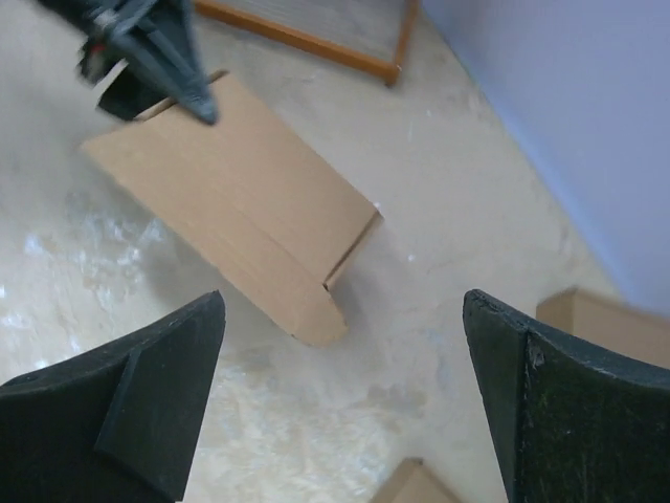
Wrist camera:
Prompt: Sideways distance, fingertips to the box at (412, 484)? No need to be exact.
Response: Close to 6 cm right.

Prompt: Say how far the tool tip is from the cardboard at (238, 186). No need to be exact.
Response: Roughly 19 cm.

Prompt: How far away does the box at (412, 484) sit from the point where this was shot? No need to be exact.
Response: About 33 cm from the camera.

